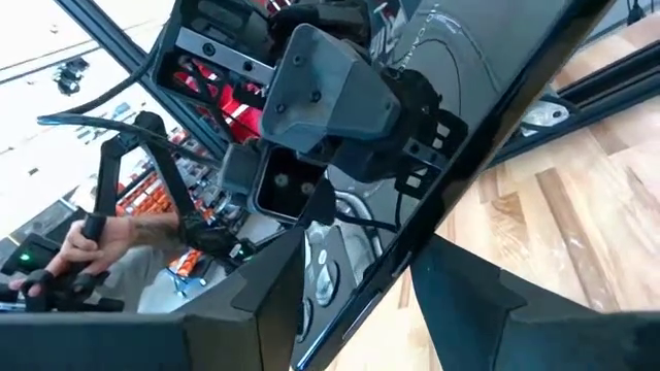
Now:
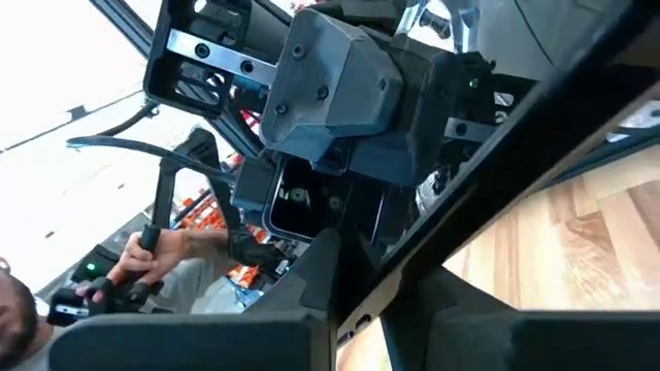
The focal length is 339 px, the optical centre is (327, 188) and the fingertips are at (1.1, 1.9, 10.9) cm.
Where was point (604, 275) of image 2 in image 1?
[517, 241]
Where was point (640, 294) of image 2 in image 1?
[542, 254]
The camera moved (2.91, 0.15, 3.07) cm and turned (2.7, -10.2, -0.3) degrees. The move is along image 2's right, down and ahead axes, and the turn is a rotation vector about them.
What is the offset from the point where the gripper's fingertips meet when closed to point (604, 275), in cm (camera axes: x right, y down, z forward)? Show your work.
Same point in image 1: (517, 241)
Lens distortion: small
Without the rotation = (517, 241) rotated by (-2.7, 10.2, 0.3) degrees = (608, 267)
Parallax in y = 267 − 275 = -8 px, too small to triangulate
Estimated depth ≈ 25.7 cm
Right of the camera ≈ 21.3 cm
Down from the camera ≈ 6.7 cm
Offset = (right, down, depth) − fingertips = (21.3, 6.7, 25.7) − (1.1, 1.9, 10.9) = (20.2, 4.8, 14.8) cm
Between the fingers? no
